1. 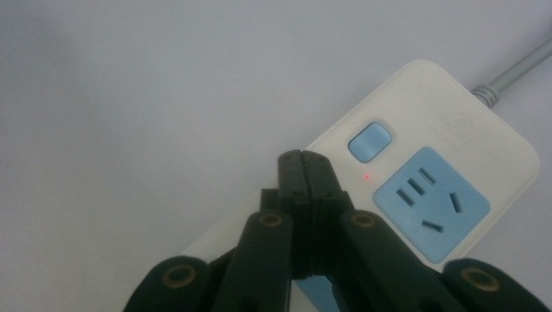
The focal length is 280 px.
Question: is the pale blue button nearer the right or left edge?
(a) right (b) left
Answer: a

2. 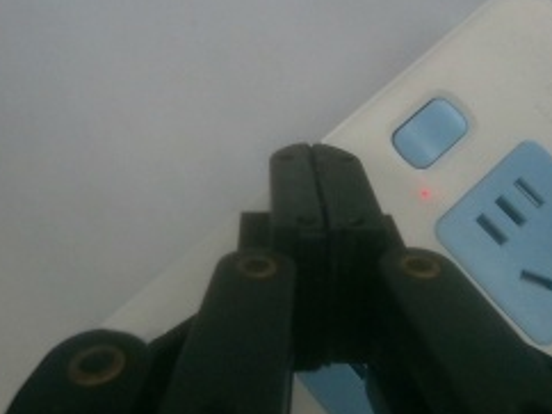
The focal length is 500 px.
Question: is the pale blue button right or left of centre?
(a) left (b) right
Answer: b

